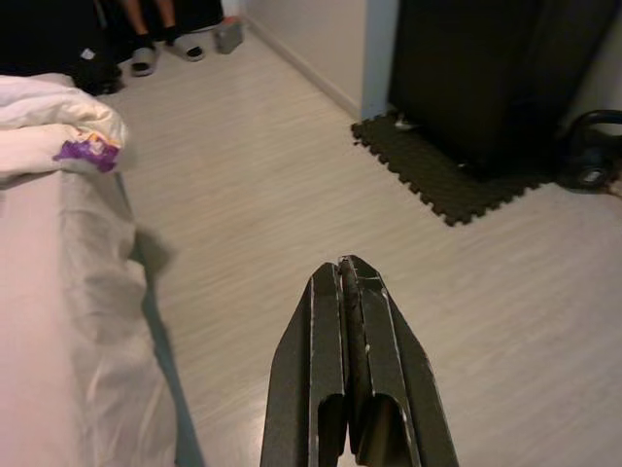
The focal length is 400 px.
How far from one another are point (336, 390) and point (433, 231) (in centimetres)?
117.2

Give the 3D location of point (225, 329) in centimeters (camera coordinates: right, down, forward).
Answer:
(-22.4, 24.0, 100.9)

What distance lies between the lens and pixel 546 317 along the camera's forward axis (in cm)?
98.2

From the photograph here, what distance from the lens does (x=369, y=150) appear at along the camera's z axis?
56.44 inches

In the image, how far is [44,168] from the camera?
76.3 centimetres

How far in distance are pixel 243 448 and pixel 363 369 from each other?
0.883 meters

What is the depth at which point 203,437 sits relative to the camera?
33.31 inches

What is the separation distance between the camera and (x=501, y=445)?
820 millimetres

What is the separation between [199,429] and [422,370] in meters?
0.918

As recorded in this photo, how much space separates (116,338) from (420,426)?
2.125 ft

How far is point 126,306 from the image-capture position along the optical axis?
2.304 ft

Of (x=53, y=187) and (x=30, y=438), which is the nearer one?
(x=30, y=438)

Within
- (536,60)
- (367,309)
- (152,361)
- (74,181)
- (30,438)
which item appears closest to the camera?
(367,309)

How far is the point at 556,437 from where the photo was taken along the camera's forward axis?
0.825 meters

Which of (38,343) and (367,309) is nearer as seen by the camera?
(367,309)

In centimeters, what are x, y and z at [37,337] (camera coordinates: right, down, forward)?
(-37.0, 13.7, 53.1)

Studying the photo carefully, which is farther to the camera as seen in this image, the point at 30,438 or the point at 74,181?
the point at 74,181

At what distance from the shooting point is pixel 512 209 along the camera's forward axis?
1213 millimetres

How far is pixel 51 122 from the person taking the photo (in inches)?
32.23

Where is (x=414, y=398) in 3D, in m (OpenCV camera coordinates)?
(0.017, 0.028, 0.068)

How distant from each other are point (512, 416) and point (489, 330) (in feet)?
0.648

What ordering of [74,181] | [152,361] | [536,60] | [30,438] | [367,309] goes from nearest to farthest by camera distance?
[367,309], [30,438], [152,361], [74,181], [536,60]

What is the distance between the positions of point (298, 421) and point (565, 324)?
1107 mm
